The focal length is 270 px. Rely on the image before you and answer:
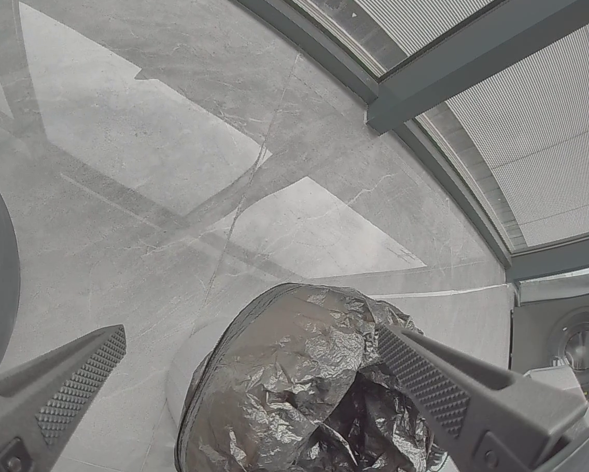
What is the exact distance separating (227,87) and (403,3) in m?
0.526

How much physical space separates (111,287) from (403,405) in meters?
0.361

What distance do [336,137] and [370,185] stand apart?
149 mm

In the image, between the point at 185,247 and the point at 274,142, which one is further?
the point at 274,142

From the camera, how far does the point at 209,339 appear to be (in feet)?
1.182

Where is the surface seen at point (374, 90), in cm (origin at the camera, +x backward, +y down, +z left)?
(-71.9, -42.0, -25.0)

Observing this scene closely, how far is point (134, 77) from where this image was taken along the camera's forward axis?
0.333 meters

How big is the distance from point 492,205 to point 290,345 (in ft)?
4.529

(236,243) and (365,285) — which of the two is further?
(365,285)

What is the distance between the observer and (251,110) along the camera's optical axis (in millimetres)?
474

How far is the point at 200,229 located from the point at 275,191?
158 mm

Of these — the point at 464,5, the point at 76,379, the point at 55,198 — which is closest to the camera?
the point at 76,379

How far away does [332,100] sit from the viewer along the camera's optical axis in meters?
0.649

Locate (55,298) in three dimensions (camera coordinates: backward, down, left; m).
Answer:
(-0.243, 0.086, 0.279)

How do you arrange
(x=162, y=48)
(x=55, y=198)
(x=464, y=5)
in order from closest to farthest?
(x=55, y=198)
(x=162, y=48)
(x=464, y=5)

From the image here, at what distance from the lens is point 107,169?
30.0cm

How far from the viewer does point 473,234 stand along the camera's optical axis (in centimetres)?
113.7

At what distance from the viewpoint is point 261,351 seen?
0.543 feet

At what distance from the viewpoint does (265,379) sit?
0.152 meters

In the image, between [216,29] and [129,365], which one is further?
[216,29]

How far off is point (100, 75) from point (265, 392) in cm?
46.1

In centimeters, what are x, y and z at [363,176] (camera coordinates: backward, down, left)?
(-65.8, -14.3, -17.5)

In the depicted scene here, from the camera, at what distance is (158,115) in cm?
35.5
